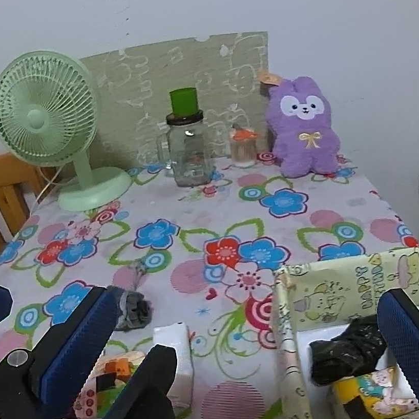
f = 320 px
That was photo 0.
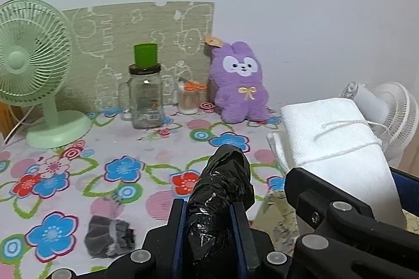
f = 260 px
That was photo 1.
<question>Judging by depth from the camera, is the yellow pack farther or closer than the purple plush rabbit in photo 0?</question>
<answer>closer</answer>
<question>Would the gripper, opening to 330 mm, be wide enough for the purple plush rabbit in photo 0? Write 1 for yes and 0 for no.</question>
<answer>1</answer>
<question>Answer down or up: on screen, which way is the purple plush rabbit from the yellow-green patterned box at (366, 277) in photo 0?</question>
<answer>up</answer>
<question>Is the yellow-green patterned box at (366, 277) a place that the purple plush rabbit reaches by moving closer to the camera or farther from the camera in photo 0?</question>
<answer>closer</answer>
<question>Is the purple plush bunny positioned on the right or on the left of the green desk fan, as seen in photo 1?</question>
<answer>right</answer>
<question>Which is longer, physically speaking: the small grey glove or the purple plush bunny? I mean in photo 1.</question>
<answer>the purple plush bunny</answer>
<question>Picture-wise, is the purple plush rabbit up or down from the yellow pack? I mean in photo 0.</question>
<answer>up</answer>
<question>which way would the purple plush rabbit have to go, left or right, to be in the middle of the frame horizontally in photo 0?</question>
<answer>left</answer>
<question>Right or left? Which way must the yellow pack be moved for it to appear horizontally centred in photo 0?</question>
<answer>left</answer>
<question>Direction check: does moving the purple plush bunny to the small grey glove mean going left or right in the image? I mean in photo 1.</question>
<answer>left</answer>
